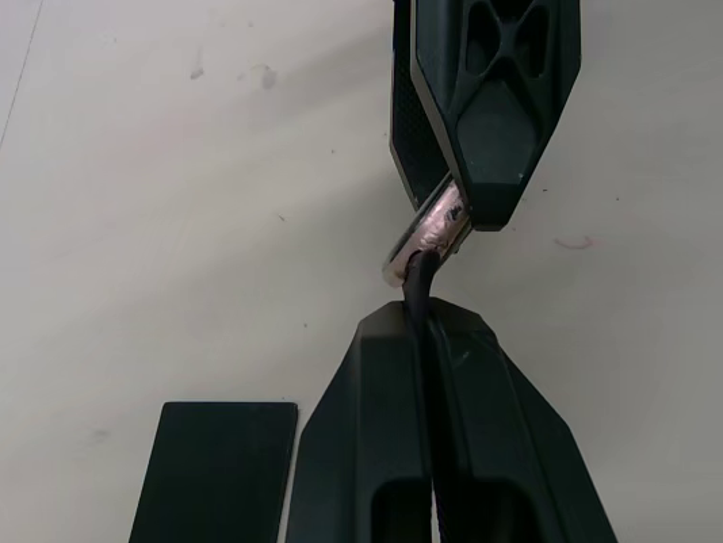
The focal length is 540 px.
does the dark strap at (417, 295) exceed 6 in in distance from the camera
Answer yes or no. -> no
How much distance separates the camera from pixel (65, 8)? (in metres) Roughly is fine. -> 0.46 m
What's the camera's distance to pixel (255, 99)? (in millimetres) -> 295 mm
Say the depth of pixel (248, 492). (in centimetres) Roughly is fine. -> 19 cm
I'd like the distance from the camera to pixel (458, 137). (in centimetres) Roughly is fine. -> 9 cm
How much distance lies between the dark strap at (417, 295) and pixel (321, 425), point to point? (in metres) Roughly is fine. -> 0.03 m
